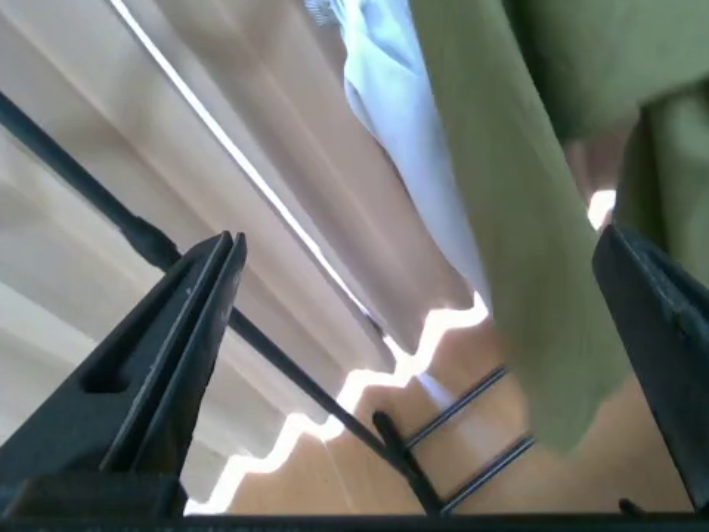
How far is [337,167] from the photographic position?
34.32 inches

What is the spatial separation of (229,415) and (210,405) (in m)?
0.066

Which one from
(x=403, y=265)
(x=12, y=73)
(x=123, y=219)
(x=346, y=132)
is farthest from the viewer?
(x=403, y=265)

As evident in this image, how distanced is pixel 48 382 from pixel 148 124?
550 millimetres

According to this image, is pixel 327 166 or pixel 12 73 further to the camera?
pixel 327 166

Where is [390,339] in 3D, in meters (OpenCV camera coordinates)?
(0.091, 0.182, 1.196)

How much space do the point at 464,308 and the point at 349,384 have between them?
1.202ft

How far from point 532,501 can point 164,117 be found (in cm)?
97.7

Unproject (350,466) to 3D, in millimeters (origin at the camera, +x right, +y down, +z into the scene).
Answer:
(-8, 500, 1204)

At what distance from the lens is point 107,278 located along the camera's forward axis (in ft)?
2.797

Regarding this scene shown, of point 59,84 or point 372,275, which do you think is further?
point 372,275

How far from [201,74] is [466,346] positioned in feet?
2.819

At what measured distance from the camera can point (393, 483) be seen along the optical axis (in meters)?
1.127

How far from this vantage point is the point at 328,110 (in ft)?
2.638

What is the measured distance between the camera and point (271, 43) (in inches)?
28.68

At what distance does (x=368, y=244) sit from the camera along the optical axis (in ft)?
3.263

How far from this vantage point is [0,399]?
92.5cm

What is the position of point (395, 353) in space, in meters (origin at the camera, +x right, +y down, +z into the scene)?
(0.105, 0.226, 1.235)

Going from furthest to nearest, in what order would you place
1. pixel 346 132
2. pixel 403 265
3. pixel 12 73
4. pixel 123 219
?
pixel 403 265
pixel 346 132
pixel 12 73
pixel 123 219

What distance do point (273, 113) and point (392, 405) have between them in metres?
0.787

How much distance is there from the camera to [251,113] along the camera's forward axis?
76.0cm

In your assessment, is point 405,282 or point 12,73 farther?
point 405,282

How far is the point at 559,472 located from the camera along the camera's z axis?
965mm
